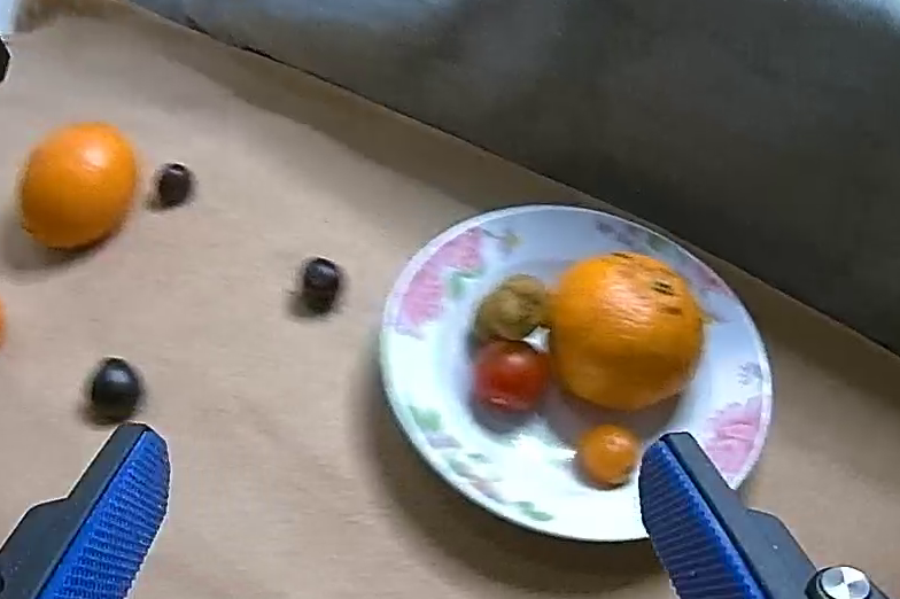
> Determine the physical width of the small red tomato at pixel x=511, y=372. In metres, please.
0.032
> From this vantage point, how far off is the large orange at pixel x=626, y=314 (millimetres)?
278
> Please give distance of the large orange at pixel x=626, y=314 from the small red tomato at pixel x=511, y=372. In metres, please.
0.054
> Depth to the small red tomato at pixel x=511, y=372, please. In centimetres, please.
29.5
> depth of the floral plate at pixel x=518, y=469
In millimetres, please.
282
